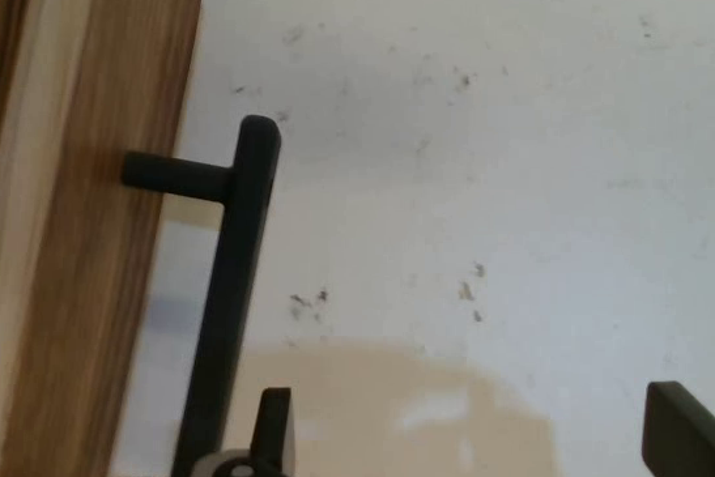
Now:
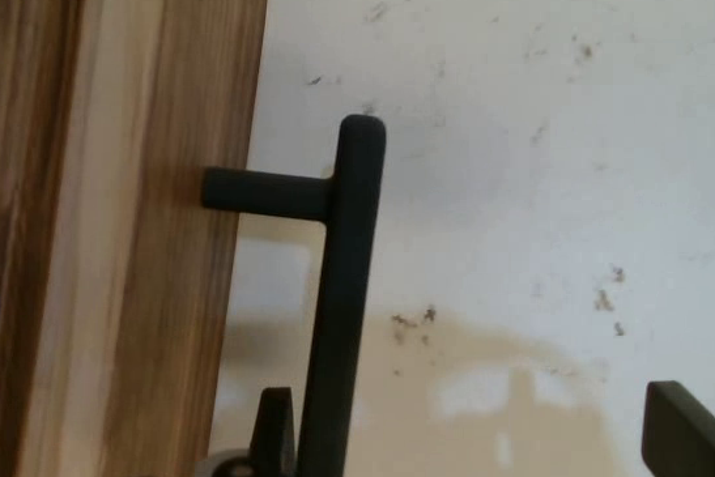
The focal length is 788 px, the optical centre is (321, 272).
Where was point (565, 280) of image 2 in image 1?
[436, 271]
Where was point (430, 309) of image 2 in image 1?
[323, 290]
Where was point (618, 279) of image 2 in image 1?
[479, 274]
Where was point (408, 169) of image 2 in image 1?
[312, 169]
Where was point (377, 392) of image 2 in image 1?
[272, 359]
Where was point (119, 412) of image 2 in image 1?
[32, 339]
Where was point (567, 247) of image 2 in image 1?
[440, 244]
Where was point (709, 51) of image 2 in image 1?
[565, 87]
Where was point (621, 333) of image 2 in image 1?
[479, 320]
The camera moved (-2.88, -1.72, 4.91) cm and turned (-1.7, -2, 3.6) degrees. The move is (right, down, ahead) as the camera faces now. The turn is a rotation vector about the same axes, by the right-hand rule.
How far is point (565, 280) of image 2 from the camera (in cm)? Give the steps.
Same point in image 1: (436, 271)
Lens distortion: small
With the camera's turn undone = (436, 271) rotated by (1.7, 2, -3.6) degrees = (463, 239)
Parallax in x = 463 - 565 = -102 px
Pixels from centre = 463 - 321 = 142 px
Depth = (focal length * move right - pixels from centre * move ahead) / parallax = (788 * (-2.88) - 142 * 4.91) / (-102) = (-2269.44 - 697.22) / (-102) = -2966.66 / (-102) = 29.1 cm
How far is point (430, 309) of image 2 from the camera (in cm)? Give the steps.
Same point in image 1: (323, 290)
Lens distortion: small
With the camera's turn undone = (323, 290) rotated by (1.7, 2, -3.6) degrees = (351, 266)
Parallax in x = 351 - 430 = -79 px
Pixels from centre = 351 - 321 = 30 px
Depth = (focal length * move right - pixels from centre * move ahead) / parallax = (788 * (-2.88) - 30 * 4.91) / (-79) = (-2269.44 - 147.3) / (-79) = -2416.74 / (-79) = 30.6 cm
